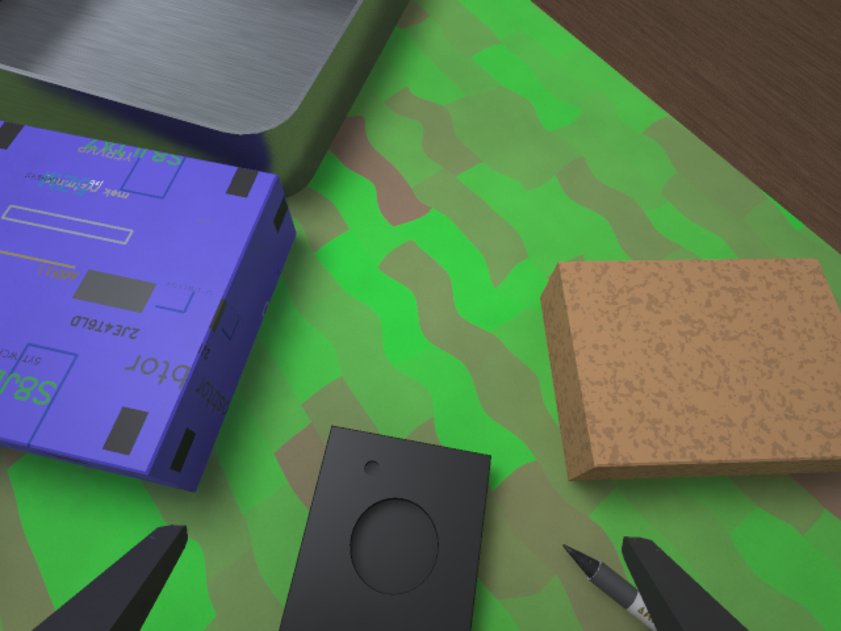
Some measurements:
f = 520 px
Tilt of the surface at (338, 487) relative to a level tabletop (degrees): 0°
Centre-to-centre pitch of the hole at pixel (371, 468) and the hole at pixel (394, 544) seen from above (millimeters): 26mm
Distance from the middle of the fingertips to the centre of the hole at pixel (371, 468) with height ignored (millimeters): 28mm
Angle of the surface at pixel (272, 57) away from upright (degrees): 90°
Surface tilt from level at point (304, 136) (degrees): 90°
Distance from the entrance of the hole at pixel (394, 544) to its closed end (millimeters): 5mm
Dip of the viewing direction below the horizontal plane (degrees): 64°
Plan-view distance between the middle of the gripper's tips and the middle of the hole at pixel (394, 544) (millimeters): 4mm
